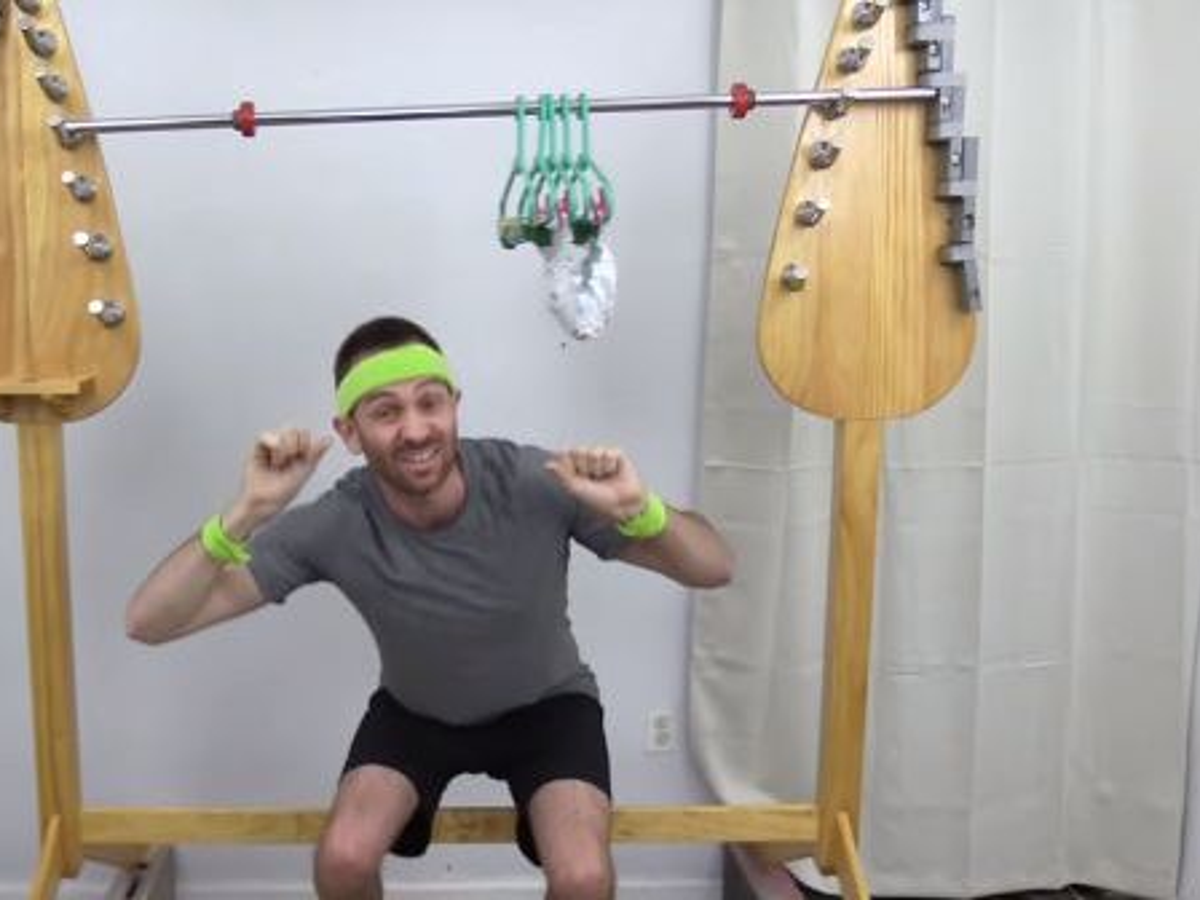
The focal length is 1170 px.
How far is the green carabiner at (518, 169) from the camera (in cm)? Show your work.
Edges: (515, 101), (509, 249)
True span ≈ 17.4 cm
Apparent span = √((515 - 509)² + (249 - 101)²) = 148 px
Depth = focal length · true span / apparent span = 1170 · 17.4 / 148 = 137.6 cm
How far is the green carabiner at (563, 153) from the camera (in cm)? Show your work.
Edges: (564, 94), (563, 229)
True span ≈ 15.7 cm
Apparent span = √((564 - 563)² + (229 - 94)²) = 135 px
Depth = focal length · true span / apparent span = 1170 · 15.7 / 135 = 136.1 cm
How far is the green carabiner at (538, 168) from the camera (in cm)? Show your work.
Edges: (538, 97), (541, 245)
True span ≈ 17.3 cm
Apparent span = √((541 - 538)² + (245 - 97)²) = 148 px
Depth = focal length · true span / apparent span = 1170 · 17.3 / 148 = 136.8 cm
